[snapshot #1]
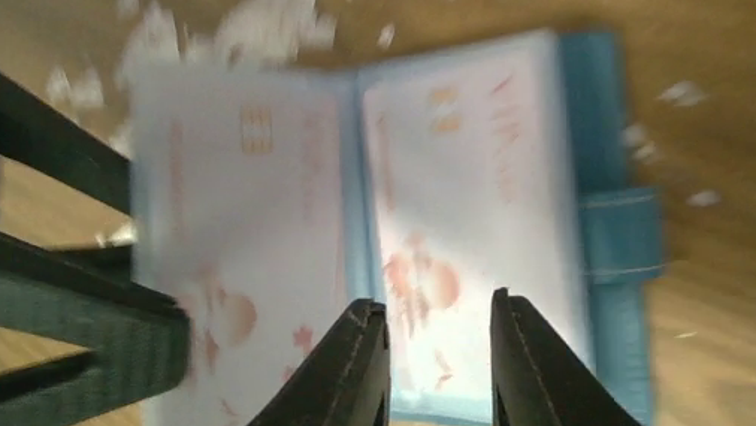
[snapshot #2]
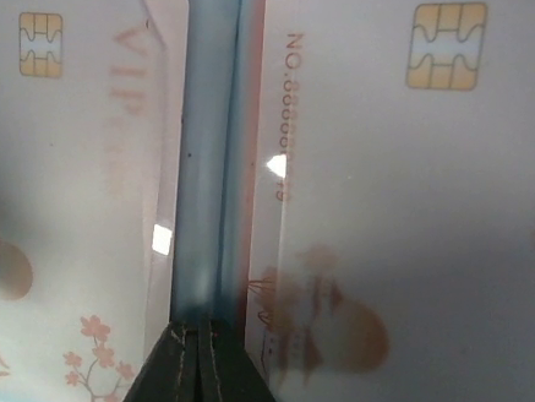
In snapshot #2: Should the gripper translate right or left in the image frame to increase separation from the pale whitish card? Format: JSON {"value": "right"}
